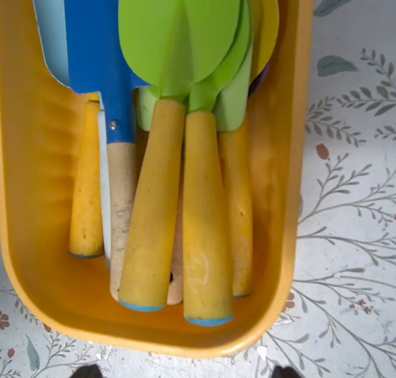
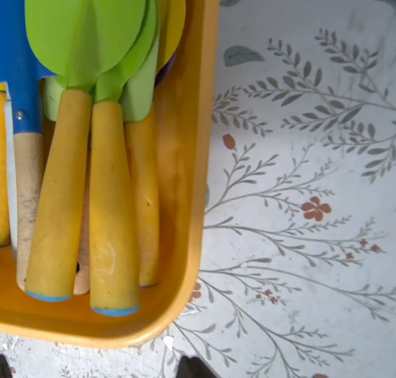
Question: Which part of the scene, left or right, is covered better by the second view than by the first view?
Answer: right

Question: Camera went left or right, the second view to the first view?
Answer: left

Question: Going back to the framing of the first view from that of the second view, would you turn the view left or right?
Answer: left

